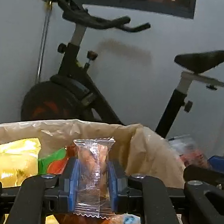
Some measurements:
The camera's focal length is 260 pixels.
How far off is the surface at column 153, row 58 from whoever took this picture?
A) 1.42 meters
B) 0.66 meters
A) 1.42 meters
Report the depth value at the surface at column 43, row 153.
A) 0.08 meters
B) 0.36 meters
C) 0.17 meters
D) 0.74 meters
B) 0.36 meters
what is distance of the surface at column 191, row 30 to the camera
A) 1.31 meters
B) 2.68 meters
A) 1.31 meters
